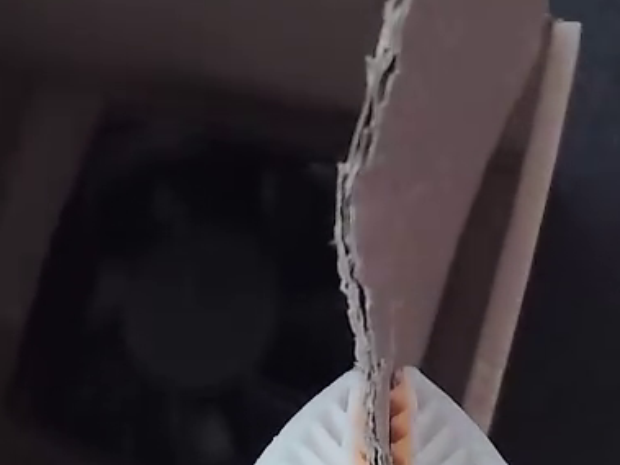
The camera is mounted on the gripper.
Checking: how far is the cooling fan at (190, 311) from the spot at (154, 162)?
approximately 1.8 in
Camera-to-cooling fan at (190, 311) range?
approximately 9.1 in
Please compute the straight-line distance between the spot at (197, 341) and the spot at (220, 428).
approximately 0.9 in
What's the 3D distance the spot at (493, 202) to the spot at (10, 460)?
approximately 6.5 in
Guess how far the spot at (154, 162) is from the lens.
approximately 9.7 in
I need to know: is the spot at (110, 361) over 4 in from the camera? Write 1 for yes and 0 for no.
1
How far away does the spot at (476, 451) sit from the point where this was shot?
approximately 4.9 in
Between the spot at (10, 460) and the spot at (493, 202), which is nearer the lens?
the spot at (493, 202)
